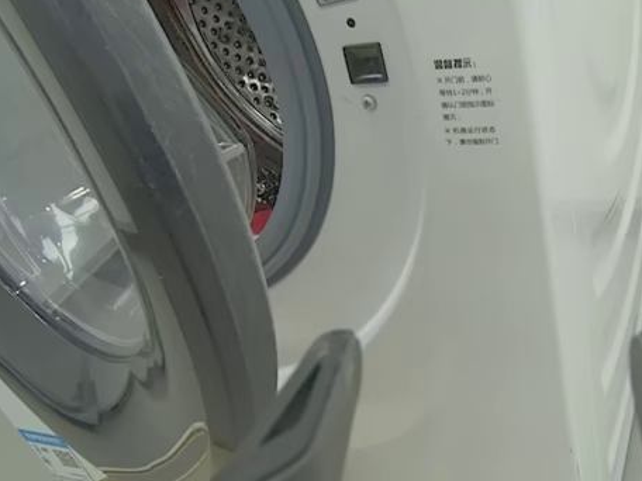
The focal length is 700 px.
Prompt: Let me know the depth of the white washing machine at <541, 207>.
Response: The depth is 0.376 metres.

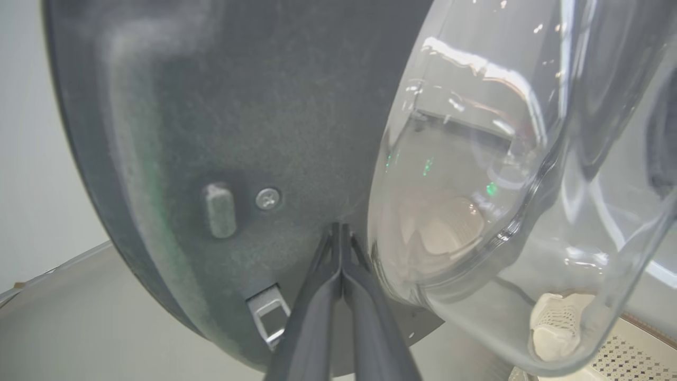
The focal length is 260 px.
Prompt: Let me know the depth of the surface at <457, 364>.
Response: The depth is 0.460 metres.

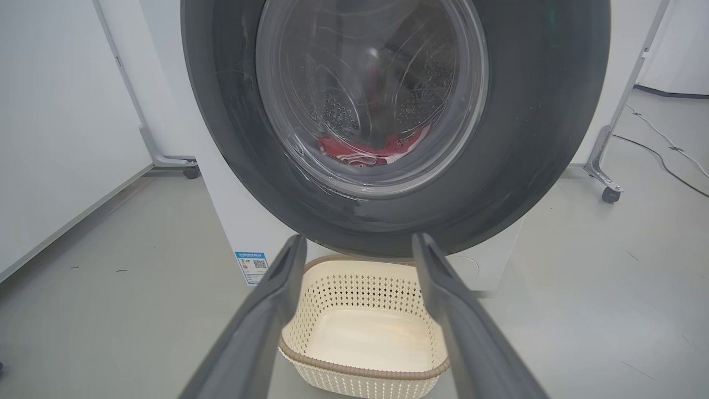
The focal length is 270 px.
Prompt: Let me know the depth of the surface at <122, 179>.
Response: The depth is 0.985 metres.

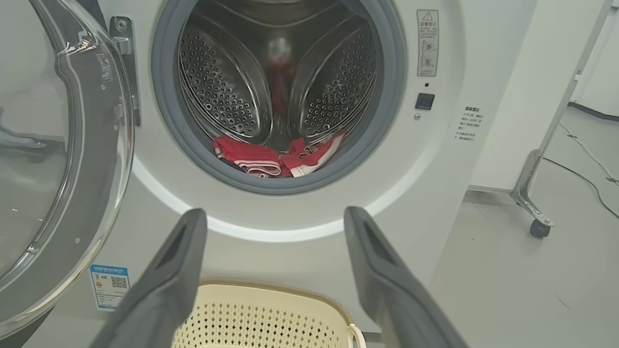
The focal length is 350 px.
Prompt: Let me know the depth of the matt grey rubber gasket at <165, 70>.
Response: The depth is 0.452 metres.

